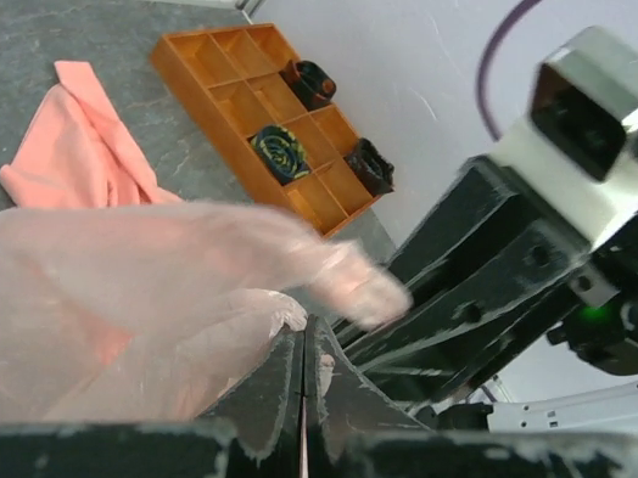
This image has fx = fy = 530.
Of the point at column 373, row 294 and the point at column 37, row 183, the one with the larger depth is the point at column 37, row 183.
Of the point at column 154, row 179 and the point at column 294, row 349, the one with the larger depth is the point at column 154, row 179.
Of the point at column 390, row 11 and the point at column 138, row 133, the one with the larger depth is the point at column 390, row 11.
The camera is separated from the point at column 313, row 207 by 29.6 inches.
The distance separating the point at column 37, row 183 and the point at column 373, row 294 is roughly 17.1 inches.
